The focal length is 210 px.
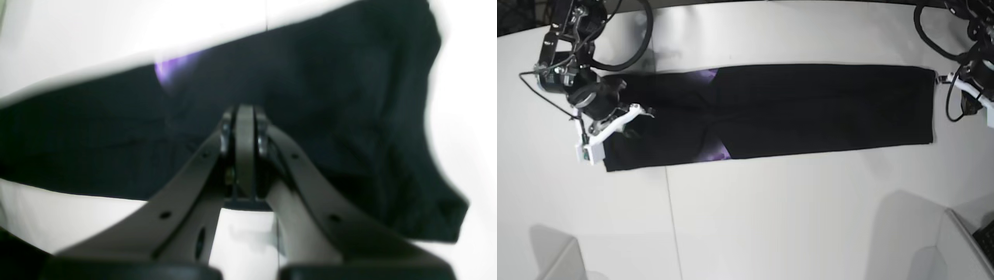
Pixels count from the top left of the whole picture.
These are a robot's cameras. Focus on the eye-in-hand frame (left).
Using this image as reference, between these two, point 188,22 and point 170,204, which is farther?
point 188,22

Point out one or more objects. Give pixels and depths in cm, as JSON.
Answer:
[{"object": "black cloth", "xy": [330, 96], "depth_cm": 20.5}]

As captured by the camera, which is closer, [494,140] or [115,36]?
[494,140]

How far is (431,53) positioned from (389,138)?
0.082m

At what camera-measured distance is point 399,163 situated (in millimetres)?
191

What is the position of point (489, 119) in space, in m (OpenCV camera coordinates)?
(0.199, -0.017, 0.172)

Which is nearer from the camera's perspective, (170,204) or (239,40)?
(170,204)

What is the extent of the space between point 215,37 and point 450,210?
0.277 m

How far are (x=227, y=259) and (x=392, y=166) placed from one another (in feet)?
0.655

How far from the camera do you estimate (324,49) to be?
0.207 metres

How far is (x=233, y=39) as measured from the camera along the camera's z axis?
0.735 feet

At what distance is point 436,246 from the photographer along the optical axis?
18.8 cm

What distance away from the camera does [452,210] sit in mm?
183

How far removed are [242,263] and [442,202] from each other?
0.202m

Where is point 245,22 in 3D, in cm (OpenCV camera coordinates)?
(-0.4, -12.1, 22.0)

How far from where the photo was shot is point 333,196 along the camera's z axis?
65mm

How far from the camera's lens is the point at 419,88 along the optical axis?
189mm

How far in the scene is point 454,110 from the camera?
181mm
